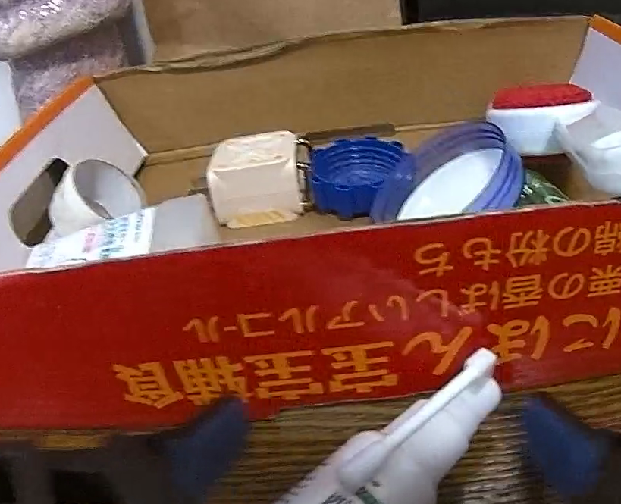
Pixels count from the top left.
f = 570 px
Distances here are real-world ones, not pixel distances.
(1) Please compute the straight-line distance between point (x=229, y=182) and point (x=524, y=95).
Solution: about 14.3 centimeters
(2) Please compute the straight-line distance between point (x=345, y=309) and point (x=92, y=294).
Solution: about 6.4 centimeters
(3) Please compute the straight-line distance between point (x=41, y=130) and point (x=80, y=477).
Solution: about 24.0 centimeters
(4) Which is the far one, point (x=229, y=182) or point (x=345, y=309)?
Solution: point (x=229, y=182)
